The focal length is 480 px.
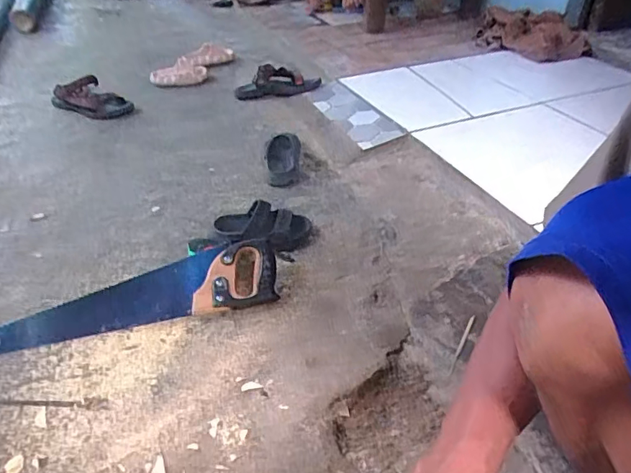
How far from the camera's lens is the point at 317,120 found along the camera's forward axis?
1.248 metres

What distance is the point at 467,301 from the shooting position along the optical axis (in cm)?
75.7

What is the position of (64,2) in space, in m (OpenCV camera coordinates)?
(-1.100, -1.026, 2.105)

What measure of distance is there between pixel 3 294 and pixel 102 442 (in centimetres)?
35.8

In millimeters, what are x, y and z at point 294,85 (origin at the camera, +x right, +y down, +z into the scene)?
(-60, -435, 1385)

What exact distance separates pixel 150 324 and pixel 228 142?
60.1cm

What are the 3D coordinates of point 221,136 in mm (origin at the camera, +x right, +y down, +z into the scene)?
(-243, -258, 1243)

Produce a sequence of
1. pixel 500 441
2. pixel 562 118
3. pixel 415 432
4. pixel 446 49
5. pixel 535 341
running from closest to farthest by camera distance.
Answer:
1. pixel 535 341
2. pixel 500 441
3. pixel 415 432
4. pixel 562 118
5. pixel 446 49

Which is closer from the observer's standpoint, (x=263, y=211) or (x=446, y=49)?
(x=263, y=211)

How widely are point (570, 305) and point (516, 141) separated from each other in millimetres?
1180

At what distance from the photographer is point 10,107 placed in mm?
1352

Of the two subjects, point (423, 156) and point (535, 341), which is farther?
point (423, 156)

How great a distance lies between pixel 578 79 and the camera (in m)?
1.345

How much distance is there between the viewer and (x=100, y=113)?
130.2 cm

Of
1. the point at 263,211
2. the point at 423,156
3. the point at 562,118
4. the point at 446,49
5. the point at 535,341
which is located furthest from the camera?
the point at 446,49

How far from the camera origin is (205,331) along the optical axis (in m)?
0.749

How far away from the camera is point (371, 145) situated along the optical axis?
113.3 cm

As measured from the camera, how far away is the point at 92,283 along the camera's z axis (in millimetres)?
818

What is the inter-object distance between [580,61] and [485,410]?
1506 mm

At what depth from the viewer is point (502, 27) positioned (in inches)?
64.79

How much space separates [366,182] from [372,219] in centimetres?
14.0

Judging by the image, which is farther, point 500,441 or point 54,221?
point 54,221

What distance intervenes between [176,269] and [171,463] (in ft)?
1.034
